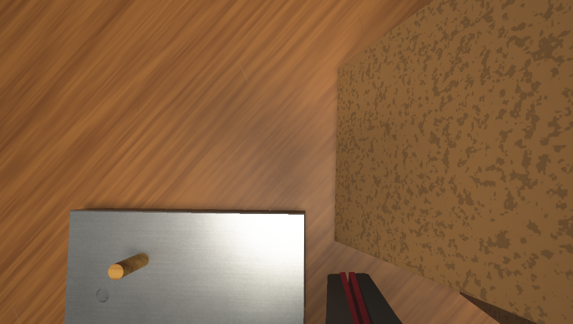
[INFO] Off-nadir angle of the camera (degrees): 6
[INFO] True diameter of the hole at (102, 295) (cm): 0.6
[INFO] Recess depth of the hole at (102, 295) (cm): 0.5
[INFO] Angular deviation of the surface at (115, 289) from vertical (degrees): 90
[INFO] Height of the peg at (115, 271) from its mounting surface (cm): 1.8
